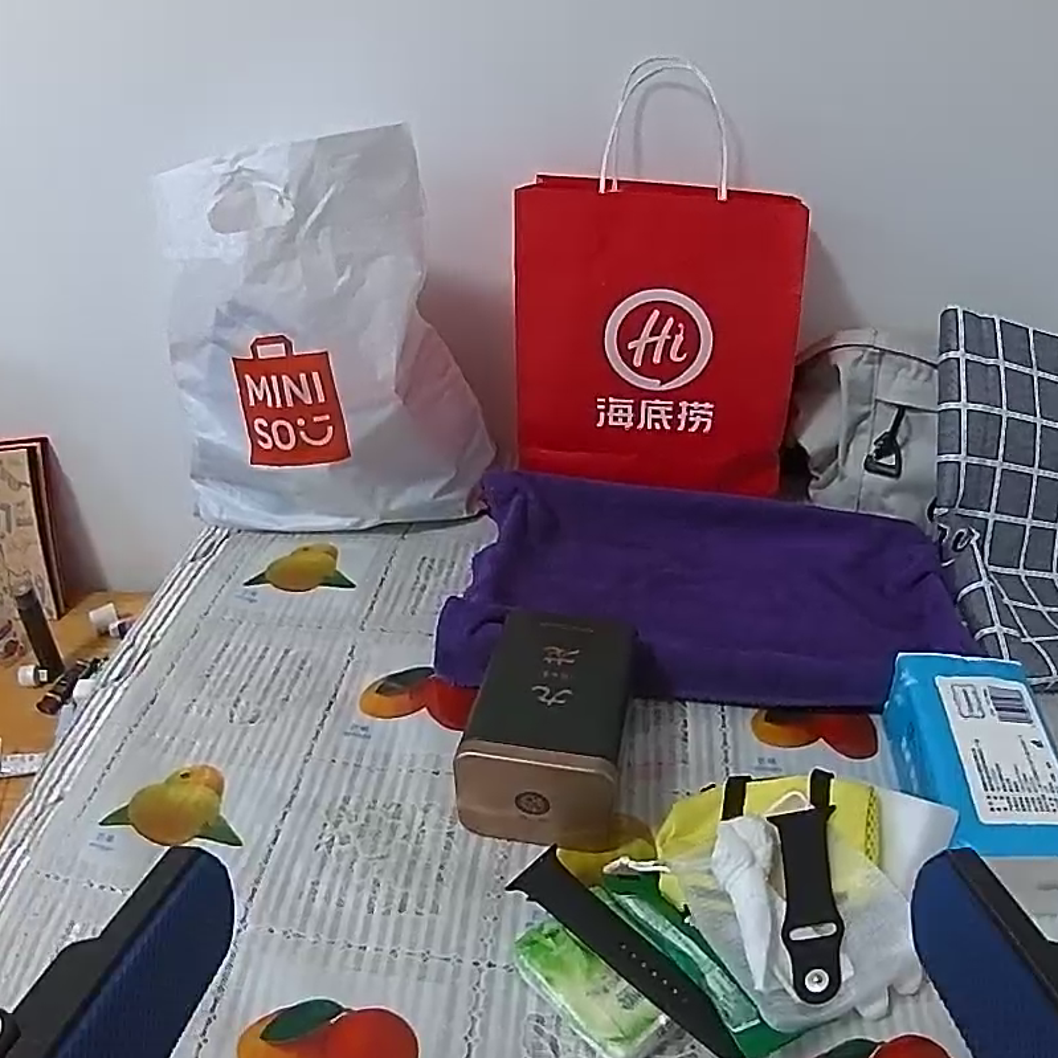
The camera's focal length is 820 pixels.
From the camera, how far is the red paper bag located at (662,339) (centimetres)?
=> 61.4
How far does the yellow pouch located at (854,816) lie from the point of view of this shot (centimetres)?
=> 35.5
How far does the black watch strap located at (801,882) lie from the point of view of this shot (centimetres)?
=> 34.6
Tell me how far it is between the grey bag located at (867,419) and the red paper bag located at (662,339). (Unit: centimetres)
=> 19.6
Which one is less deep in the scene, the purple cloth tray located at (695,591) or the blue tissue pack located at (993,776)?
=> blue tissue pack
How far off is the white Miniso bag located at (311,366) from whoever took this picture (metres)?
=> 0.537
